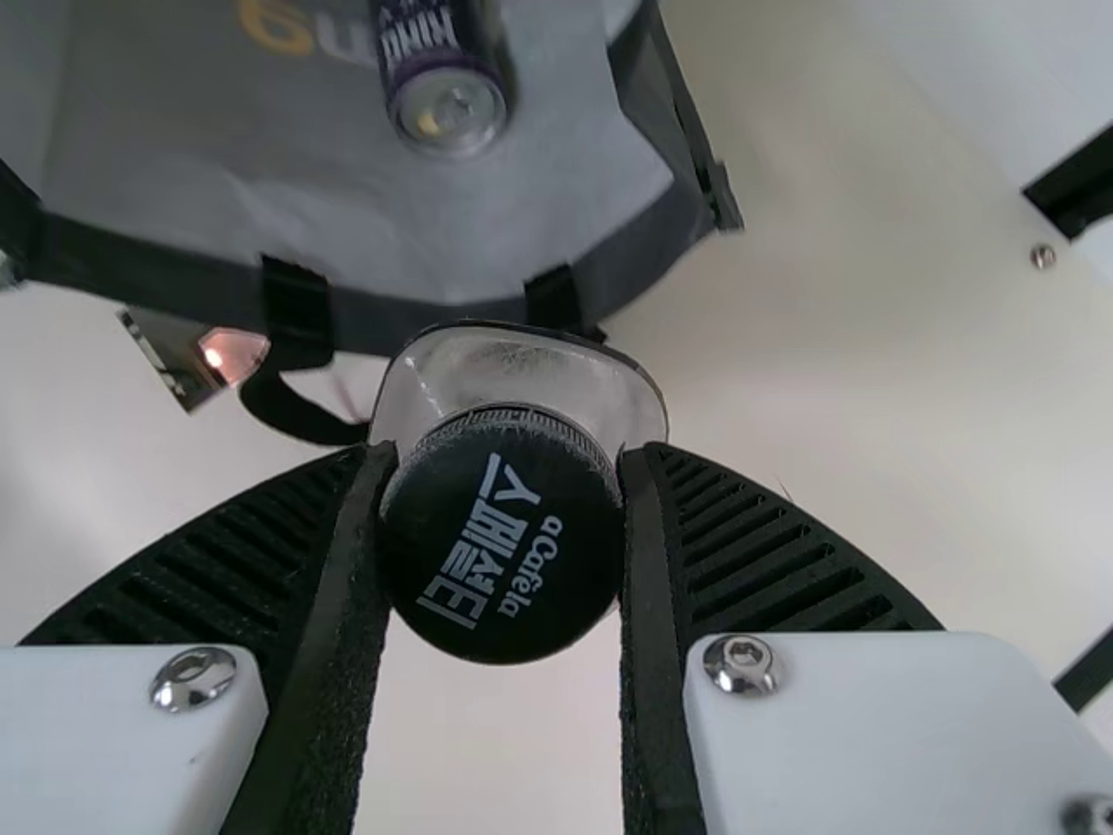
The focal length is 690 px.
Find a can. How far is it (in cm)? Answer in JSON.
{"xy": [439, 53], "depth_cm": 29.7}
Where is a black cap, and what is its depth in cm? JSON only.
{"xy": [499, 540], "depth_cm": 10.1}
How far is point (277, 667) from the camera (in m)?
0.070
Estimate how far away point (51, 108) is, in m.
0.226
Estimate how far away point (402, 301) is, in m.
0.292
